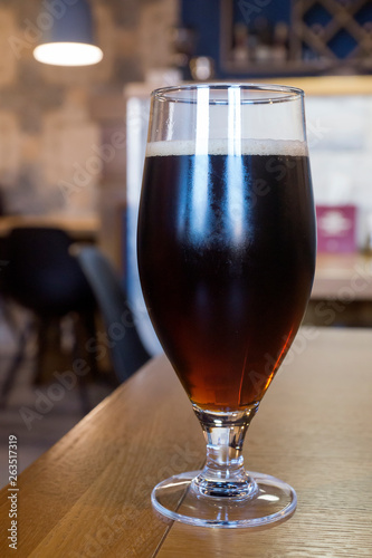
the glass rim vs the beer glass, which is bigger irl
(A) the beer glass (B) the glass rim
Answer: A
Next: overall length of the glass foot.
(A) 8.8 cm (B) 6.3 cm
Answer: B
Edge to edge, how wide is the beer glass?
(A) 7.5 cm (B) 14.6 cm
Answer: A
